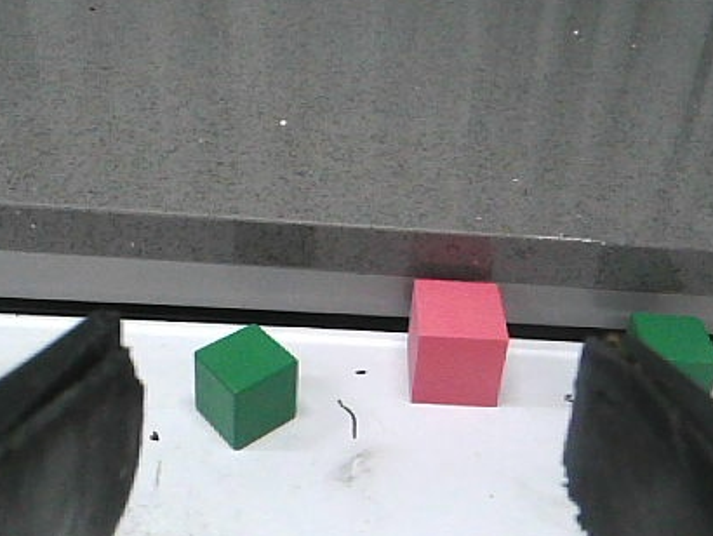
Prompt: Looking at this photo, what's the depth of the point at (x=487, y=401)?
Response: 23 inches

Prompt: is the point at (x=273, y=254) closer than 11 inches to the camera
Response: no

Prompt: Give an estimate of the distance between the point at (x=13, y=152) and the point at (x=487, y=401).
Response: 16 inches

